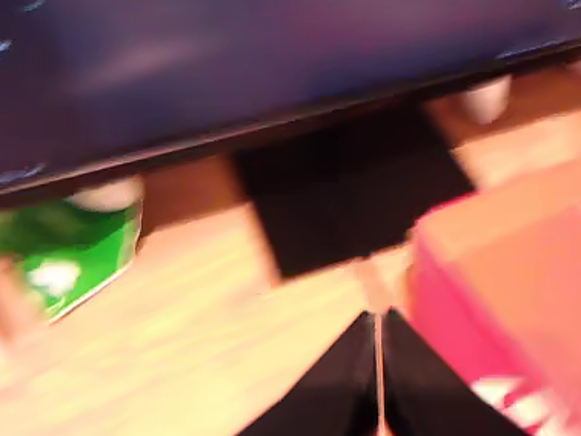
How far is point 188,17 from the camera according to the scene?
0.38 meters

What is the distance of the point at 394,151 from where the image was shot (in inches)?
23.00

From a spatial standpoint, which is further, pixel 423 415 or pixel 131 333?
pixel 131 333

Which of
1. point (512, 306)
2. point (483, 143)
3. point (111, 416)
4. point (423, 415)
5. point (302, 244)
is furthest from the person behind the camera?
point (483, 143)

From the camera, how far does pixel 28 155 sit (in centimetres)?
40.9

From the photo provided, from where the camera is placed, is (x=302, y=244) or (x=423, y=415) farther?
(x=302, y=244)

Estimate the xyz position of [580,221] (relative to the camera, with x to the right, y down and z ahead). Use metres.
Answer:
(0.165, 0.002, 0.384)

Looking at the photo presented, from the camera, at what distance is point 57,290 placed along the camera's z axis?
50.9 cm

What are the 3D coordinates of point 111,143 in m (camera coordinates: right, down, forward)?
(-0.104, -0.044, 0.419)

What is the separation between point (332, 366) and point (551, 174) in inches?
13.25

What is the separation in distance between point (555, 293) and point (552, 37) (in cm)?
20.3

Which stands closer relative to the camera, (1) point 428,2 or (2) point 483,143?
(1) point 428,2

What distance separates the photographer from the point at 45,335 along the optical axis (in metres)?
0.50

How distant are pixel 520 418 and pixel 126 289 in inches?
11.39

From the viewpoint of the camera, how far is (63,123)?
402 millimetres

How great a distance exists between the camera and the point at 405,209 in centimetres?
54.1

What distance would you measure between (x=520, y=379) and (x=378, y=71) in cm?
20.9

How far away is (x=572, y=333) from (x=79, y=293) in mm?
335

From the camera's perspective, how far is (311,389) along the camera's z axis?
0.331ft

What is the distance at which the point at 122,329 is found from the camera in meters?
0.49

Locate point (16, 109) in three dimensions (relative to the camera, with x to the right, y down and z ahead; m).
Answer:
(-0.146, -0.059, 0.388)

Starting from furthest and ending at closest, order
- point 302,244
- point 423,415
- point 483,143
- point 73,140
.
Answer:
point 483,143
point 302,244
point 73,140
point 423,415

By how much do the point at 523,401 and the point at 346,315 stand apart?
0.16 metres
